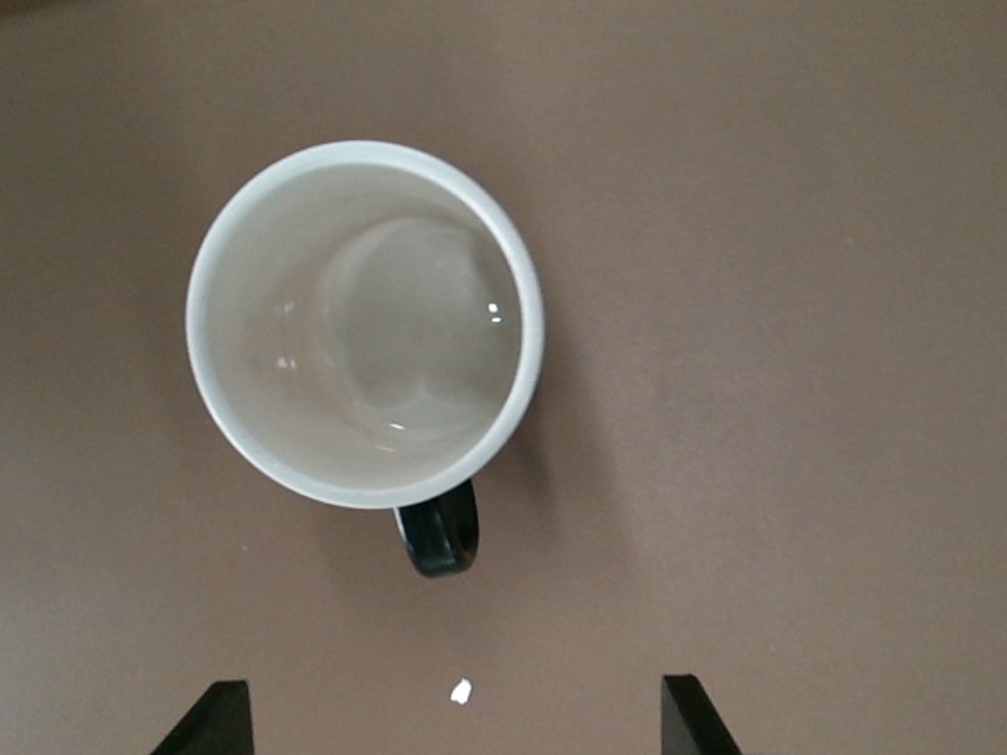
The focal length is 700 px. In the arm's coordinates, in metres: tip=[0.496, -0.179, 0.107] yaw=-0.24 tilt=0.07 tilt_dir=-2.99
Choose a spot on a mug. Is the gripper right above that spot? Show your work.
Mug: at (365, 313)
Spot straight below the gripper: (494, 542)
Error right in the picture: about -0.048 m
Error up in the picture: about 0.090 m
Picture right, in the arm's axes = (cos(yaw), sin(yaw)) = (cos(-0.24), sin(-0.24)) = (0.971, -0.238)
Picture up, in the arm's axes = (-sin(yaw), cos(yaw)) = (0.238, 0.971)
Move = error right * picture right + error up * picture up = -0.048 * (0.971, -0.238) + 0.090 * (0.238, 0.971) = (-0.025, 0.099) m
New position = tip + move = (0.496, -0.179) + (-0.025, 0.099) = (0.471, -0.080) m
Length of the move = sqrt((-0.025)^2 + 0.099^2) = 0.102 m
Lined up (within 0.02 m)? 0.102 >= 0.02, so no
